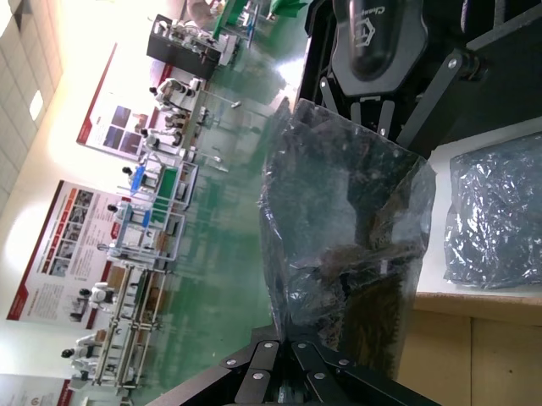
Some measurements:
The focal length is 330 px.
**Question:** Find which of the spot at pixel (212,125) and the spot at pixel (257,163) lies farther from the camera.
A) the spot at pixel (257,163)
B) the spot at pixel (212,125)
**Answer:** B) the spot at pixel (212,125)

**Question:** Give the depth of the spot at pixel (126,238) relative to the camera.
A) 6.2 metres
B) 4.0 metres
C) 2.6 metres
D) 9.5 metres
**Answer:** A) 6.2 metres

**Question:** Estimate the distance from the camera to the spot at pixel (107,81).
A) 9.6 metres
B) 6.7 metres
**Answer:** B) 6.7 metres

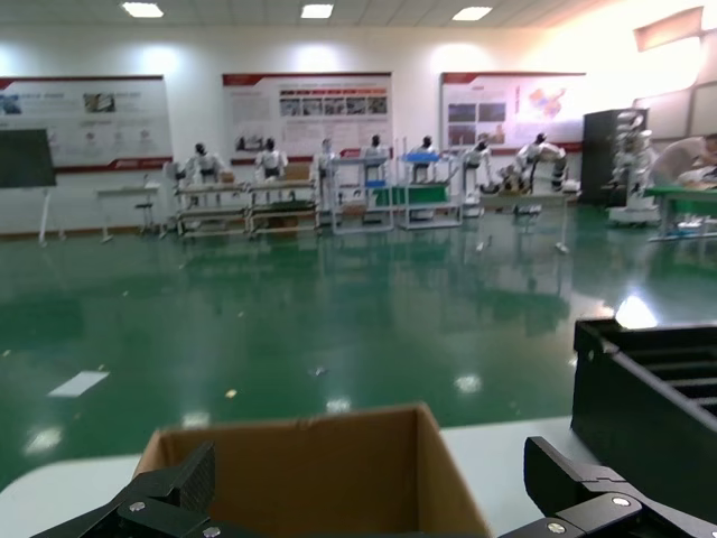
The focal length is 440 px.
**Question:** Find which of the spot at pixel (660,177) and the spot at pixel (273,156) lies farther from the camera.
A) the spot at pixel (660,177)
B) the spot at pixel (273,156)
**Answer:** B) the spot at pixel (273,156)

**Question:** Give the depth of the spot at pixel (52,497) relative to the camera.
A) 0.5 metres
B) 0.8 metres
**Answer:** A) 0.5 metres

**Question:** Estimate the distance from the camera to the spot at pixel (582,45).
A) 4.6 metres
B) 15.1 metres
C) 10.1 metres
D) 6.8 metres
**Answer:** D) 6.8 metres

